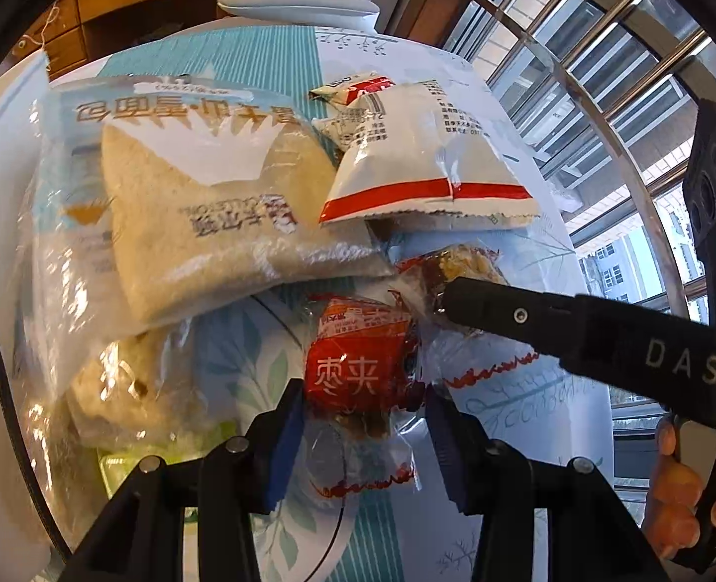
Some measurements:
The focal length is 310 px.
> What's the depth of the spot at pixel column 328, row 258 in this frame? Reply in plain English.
The scene depth at the spot at pixel column 328, row 258 is 11.4 cm.
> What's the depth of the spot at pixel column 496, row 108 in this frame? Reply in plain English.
The scene depth at the spot at pixel column 496, row 108 is 26.0 cm.
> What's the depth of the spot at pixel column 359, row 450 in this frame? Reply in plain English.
The scene depth at the spot at pixel column 359, row 450 is 11.5 cm.
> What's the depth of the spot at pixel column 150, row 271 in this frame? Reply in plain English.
The scene depth at the spot at pixel column 150, row 271 is 7.3 cm.
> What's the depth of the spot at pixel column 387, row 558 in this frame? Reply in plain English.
The scene depth at the spot at pixel column 387, row 558 is 10.7 cm.
